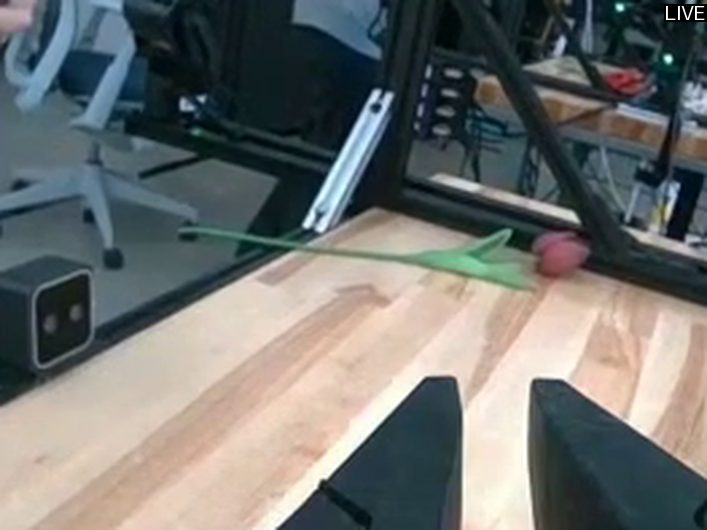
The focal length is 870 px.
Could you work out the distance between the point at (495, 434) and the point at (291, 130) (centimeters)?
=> 52.7
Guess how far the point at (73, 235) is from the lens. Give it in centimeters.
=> 280.1
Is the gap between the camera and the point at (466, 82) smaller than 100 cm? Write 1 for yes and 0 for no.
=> 1
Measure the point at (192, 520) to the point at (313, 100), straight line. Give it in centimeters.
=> 62.1
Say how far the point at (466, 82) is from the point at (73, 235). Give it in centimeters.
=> 220.7
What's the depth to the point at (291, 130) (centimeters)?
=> 92.3
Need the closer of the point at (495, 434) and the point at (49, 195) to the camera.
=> point at (495, 434)
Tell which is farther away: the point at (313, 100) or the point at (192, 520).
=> point at (313, 100)
